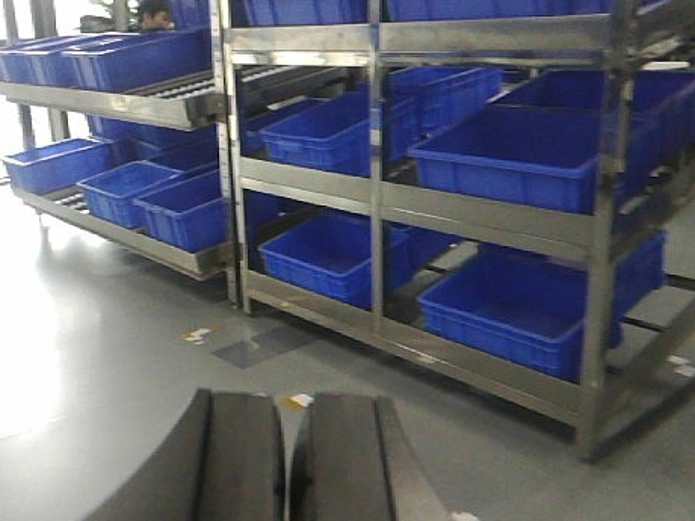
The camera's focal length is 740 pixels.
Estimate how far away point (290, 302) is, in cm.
233.8
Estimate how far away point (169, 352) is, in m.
2.320
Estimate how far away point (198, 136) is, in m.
3.199
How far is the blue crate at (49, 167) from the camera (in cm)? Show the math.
Actual size ≈ 48.7 cm
Endpoints: (11, 178), (112, 151)
Apparent size = sqrt((112 - 11)^2 + (178 - 151)^2) = 105 px
Distance from the camera = focal length * actual size / apparent size = 740 * 48.7 / 105 = 343.2 cm
